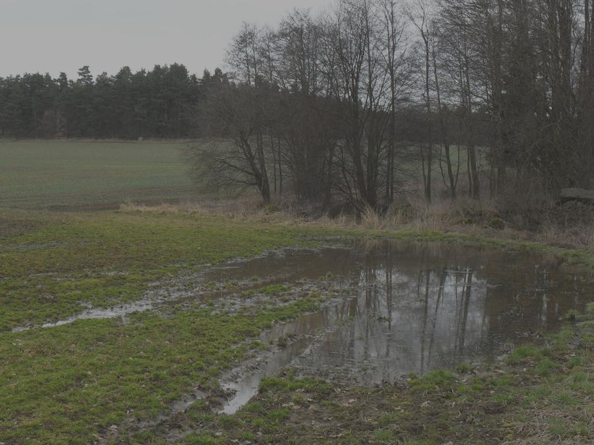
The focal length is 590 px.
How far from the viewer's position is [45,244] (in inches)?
758

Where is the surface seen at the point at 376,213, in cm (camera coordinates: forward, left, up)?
(2744, -364, 41)

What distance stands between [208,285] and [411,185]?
2639cm

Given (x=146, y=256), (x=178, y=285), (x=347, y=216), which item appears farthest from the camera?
(x=347, y=216)

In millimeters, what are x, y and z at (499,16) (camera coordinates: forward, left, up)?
(26161, -8877, 9038)

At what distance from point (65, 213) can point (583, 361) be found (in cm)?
2638

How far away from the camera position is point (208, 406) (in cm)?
752

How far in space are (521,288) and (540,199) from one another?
1013 cm

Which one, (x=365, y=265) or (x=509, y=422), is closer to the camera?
(x=509, y=422)

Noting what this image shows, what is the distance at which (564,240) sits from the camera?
20.7m

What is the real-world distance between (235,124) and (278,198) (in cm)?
504

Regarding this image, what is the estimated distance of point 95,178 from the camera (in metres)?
53.9

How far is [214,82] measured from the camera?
119 ft

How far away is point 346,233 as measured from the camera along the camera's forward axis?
2414 cm

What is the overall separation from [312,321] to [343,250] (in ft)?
29.2

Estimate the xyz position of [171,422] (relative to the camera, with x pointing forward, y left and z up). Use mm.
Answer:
(6931, 1467, -2342)

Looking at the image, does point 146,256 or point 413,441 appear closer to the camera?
point 413,441

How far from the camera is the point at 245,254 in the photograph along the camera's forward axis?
19.2 m

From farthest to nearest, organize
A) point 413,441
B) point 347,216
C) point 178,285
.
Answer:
point 347,216, point 178,285, point 413,441

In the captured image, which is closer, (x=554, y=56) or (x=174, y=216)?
(x=554, y=56)

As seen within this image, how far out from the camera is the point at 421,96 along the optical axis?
32.8 metres

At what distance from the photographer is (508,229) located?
75.9ft

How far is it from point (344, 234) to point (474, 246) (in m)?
5.25
